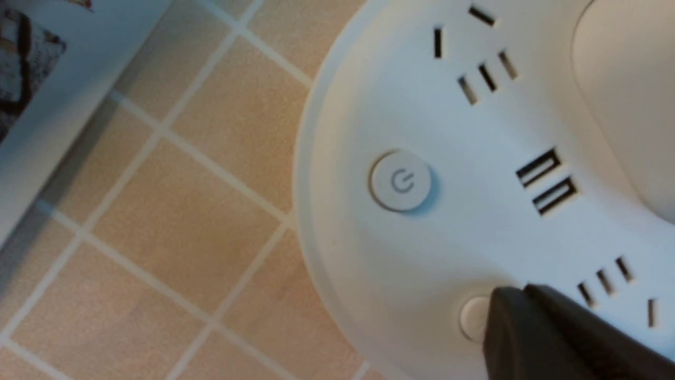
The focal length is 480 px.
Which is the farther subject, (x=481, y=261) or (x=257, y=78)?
(x=257, y=78)

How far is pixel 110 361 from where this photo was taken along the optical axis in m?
0.146

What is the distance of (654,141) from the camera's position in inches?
4.39

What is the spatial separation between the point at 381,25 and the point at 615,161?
7.1 centimetres

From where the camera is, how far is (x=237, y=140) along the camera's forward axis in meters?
0.148

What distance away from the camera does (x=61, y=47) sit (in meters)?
0.141

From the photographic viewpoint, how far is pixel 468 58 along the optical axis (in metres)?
0.123

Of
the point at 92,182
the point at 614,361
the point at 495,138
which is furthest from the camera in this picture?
the point at 92,182

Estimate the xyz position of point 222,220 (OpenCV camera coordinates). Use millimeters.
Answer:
(-39, 7, 148)

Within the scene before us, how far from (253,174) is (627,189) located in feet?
0.346

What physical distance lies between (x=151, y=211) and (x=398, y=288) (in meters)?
0.079

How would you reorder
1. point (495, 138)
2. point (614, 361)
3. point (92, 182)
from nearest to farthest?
point (614, 361), point (495, 138), point (92, 182)

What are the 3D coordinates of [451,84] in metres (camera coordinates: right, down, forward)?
(0.027, -0.029, 0.122)

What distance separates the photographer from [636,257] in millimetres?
128

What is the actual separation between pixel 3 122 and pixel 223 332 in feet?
0.293

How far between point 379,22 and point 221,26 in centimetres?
5.3

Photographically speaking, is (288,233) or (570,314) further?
(288,233)

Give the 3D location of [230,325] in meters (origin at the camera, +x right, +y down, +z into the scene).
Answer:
(-0.037, 0.039, 0.149)

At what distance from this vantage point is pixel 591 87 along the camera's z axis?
12.1cm

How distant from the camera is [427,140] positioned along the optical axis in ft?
0.400

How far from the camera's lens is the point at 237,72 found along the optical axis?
147 mm

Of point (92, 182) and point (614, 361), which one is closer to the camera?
point (614, 361)

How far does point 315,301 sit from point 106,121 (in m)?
0.083
